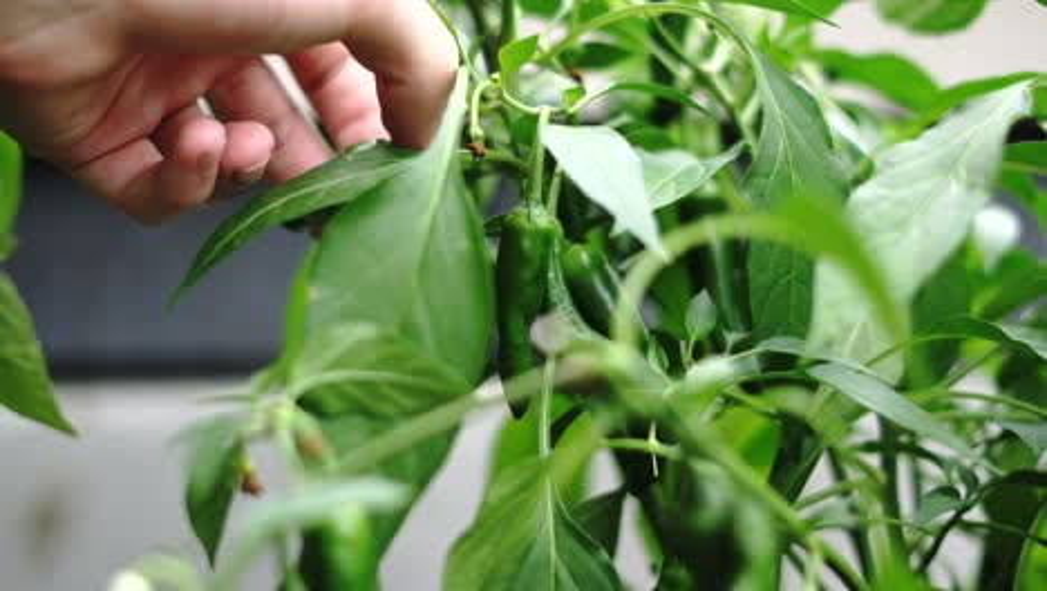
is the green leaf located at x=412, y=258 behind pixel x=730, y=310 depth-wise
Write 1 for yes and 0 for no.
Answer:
0
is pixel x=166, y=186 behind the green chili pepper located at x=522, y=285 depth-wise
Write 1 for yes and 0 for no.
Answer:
1
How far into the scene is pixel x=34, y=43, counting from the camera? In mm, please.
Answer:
664 mm
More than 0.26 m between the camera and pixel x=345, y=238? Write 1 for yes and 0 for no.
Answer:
1
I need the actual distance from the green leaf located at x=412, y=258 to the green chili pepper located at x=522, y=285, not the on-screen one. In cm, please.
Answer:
6.8 cm
